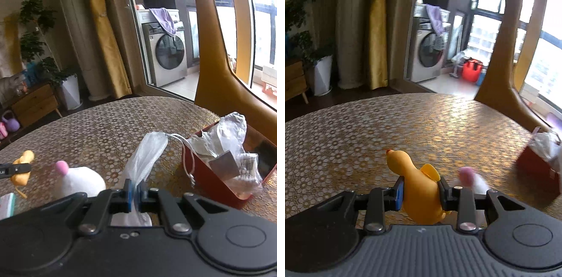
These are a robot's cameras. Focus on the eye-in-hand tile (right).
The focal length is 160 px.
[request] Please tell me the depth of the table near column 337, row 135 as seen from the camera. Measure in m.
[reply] Maybe 0.368 m.
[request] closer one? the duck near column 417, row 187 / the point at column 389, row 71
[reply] the duck near column 417, row 187
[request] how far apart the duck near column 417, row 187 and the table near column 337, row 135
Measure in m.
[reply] About 0.333 m, straight-line.
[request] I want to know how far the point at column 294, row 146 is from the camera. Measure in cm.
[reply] I'd estimate 31.6 cm.
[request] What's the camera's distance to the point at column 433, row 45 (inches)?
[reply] Roughly 65.8 in from the viewpoint.
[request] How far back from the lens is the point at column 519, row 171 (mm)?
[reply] Estimated at 361 mm.
